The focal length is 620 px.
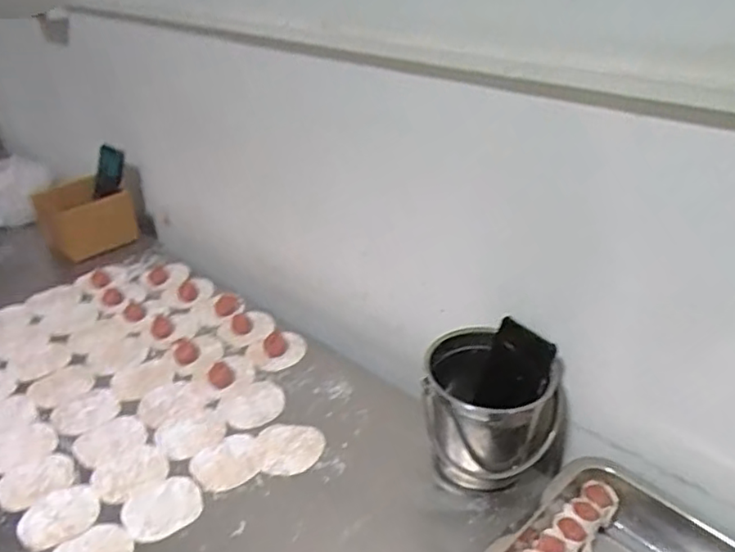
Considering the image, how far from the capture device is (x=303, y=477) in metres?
0.705

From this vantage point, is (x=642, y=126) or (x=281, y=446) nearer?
(x=642, y=126)

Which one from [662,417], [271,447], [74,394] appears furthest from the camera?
[74,394]

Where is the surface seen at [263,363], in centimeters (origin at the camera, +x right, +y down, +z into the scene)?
(-14.6, 12.3, 87.6)

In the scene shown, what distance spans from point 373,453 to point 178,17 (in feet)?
2.278

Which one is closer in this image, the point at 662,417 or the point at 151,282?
the point at 662,417

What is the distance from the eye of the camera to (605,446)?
672 millimetres

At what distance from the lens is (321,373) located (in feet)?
2.815

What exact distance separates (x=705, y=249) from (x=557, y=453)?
266 mm

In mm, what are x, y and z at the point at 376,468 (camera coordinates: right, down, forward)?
(11, 218, 703)

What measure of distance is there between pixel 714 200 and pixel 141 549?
0.635m

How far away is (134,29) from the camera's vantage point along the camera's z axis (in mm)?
1104

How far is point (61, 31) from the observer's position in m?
1.198

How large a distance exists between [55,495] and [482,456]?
0.473 meters

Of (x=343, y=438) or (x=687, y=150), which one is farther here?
(x=343, y=438)

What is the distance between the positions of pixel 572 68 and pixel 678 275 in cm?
21.7

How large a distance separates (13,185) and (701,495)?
1.280 m

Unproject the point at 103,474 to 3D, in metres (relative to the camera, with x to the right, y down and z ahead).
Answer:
(-0.302, 0.227, 0.711)

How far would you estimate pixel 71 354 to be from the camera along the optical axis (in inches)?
36.01

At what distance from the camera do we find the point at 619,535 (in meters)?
0.633

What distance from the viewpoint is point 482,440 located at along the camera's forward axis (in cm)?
64.8

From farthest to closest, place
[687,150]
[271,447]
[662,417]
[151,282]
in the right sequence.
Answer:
[151,282] → [271,447] → [662,417] → [687,150]

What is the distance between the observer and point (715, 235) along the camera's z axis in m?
0.538
